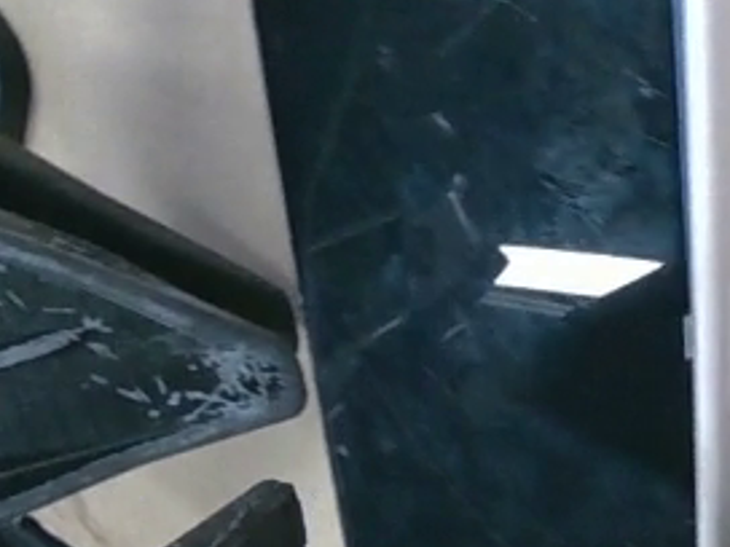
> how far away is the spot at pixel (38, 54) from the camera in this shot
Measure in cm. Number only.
28.2
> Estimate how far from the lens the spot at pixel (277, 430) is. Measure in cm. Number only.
24.6
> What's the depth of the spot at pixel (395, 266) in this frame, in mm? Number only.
172
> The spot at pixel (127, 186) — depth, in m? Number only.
0.266
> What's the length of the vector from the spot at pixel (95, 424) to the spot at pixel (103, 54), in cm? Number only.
9.7
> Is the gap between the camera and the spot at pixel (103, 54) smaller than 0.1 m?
no
